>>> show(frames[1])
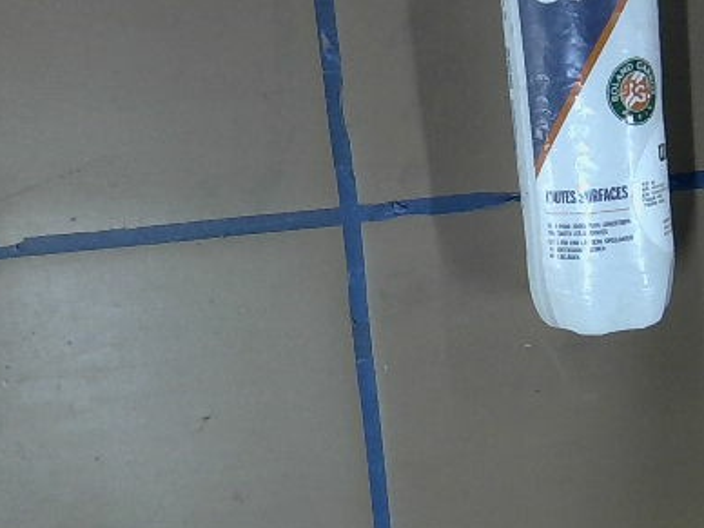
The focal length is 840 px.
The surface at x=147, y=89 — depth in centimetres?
Roughly 44.9 cm.
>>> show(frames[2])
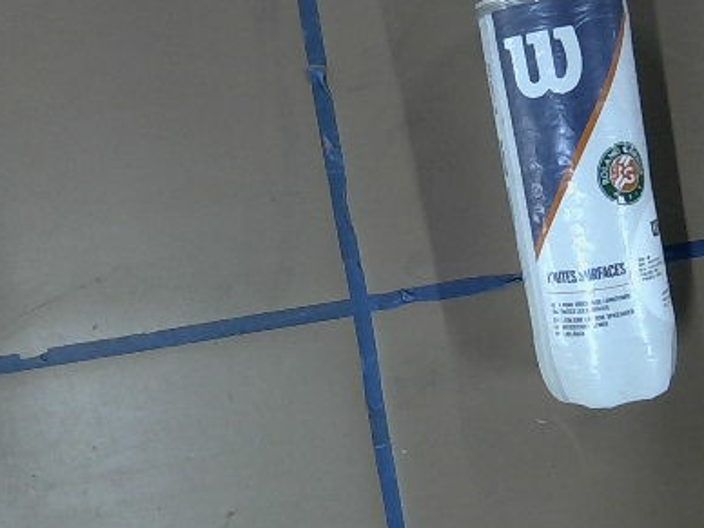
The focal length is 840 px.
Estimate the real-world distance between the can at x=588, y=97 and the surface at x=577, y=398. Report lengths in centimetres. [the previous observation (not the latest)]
Roughly 19.3 cm.
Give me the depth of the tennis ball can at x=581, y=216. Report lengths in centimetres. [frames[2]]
Roughly 40.0 cm.
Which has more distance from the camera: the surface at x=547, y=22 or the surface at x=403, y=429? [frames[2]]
The surface at x=403, y=429.
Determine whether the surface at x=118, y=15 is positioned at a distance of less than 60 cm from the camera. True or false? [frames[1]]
True.
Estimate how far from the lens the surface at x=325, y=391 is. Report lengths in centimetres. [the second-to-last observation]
Roughly 48.8 cm.
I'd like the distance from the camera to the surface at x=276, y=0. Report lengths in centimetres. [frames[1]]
Roughly 43.6 cm.
